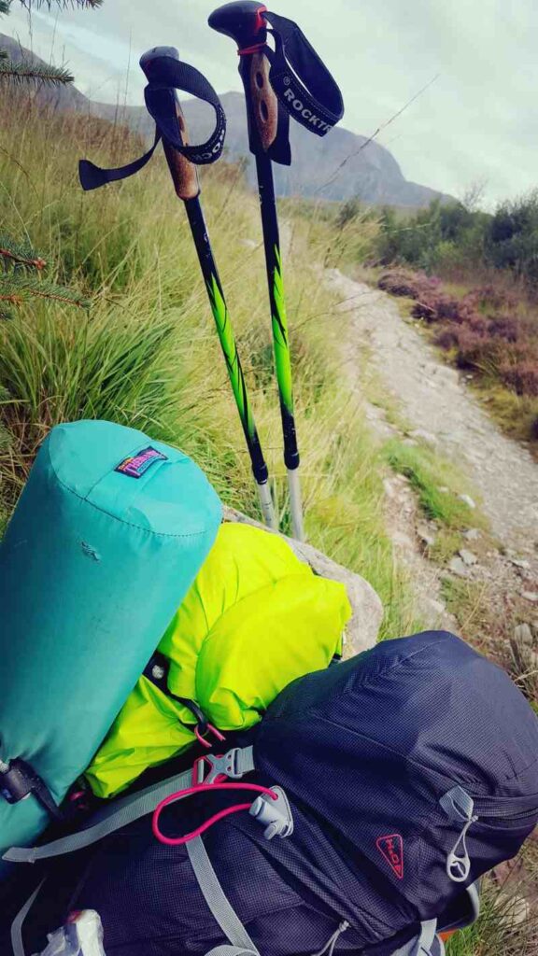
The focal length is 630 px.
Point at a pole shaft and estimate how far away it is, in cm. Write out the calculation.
Location: (278, 335)
Opposite edges: (259, 152), (299, 540)
Size in the image = √((299 - 259)² + (540 - 152)²) = 390 px
True size ≈ 58.1 cm
Distance from the camera = focal length · true size / size in the image = 630 · 58.1 / 390 = 93.9 cm
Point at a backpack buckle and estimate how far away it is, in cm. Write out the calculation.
Location: (223, 766)
Opposite edges: (193, 774), (251, 758)
Size in the image = √((251 - 193)² + (774 - 758)²) = 60 px
True size ≈ 5.4 cm
Distance from the camera = focal length · true size / size in the image = 630 · 5.4 / 60 = 56.7 cm
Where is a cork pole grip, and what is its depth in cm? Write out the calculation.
Location: (182, 164)
Opposite edges: (176, 103), (186, 199)
Size in the image = √((186 - 176)² + (199 - 103)²) = 97 px
True size ≈ 12.4 cm
Distance from the camera = focal length · true size / size in the image = 630 · 12.4 / 97 = 80.5 cm
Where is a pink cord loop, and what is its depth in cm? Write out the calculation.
Location: (212, 819)
Opposite edges: (151, 829), (266, 787)
Size in the image = √((266 - 151)² + (829 - 787)²) = 122 px
True size ≈ 10.5 cm
Distance from the camera = focal length · true size / size in the image = 630 · 10.5 / 122 = 54.2 cm
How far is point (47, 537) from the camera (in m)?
0.545
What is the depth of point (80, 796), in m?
0.626
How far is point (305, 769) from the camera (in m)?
0.534
